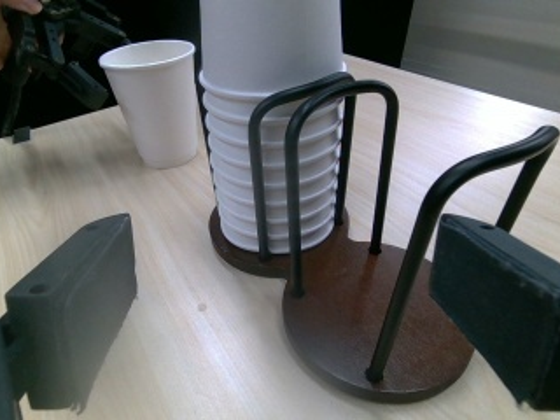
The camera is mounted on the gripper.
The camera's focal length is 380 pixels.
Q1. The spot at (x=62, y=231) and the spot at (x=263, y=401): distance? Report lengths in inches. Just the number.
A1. 8.9

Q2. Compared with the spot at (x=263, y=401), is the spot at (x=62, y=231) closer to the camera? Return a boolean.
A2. false

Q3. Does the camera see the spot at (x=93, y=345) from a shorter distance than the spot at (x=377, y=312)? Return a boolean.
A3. true

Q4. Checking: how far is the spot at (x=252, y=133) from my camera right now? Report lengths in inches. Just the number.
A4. 7.7

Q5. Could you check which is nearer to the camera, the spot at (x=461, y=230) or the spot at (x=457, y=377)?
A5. spot at (x=461, y=230)

